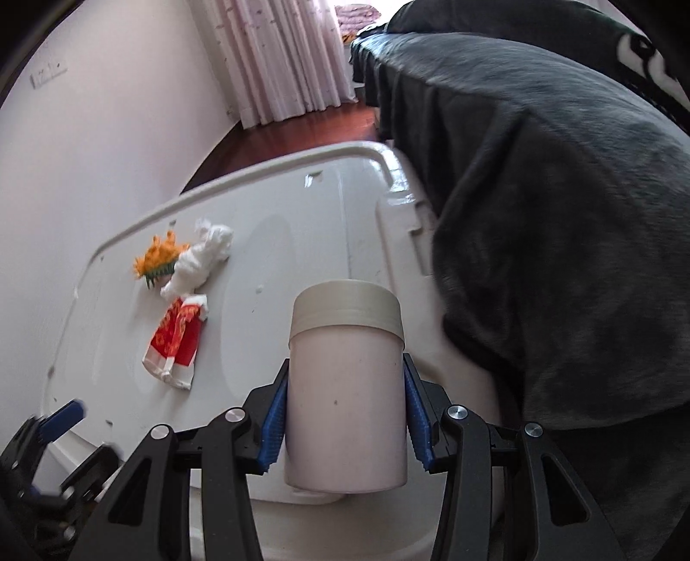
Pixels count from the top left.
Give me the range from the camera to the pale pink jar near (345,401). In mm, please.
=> It's roughly 78 mm from the lens.
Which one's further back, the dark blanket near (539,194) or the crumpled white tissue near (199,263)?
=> The crumpled white tissue is the farther one.
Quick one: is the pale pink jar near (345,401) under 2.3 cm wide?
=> no
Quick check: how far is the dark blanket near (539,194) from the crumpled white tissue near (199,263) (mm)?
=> Roughly 262 mm in a straight line.
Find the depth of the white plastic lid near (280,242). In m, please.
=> Close to 0.245 m.
